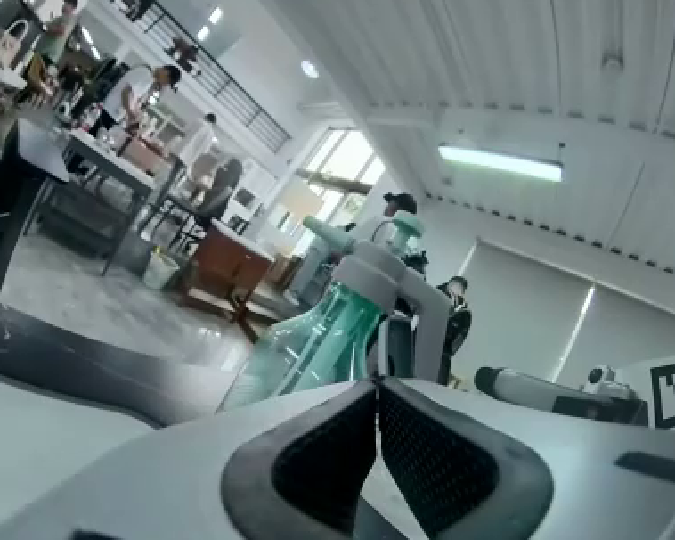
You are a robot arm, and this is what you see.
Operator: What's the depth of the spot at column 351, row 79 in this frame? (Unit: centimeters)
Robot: approx. 252.6 cm
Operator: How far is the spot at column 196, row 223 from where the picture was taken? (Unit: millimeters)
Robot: approx. 2652 mm
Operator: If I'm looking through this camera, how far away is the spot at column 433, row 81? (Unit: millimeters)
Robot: approx. 2008 mm
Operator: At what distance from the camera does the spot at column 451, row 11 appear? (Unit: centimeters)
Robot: approx. 128.1 cm
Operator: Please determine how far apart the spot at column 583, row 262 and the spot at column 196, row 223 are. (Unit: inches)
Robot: approx. 181.5 in
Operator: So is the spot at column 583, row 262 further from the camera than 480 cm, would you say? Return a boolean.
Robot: false
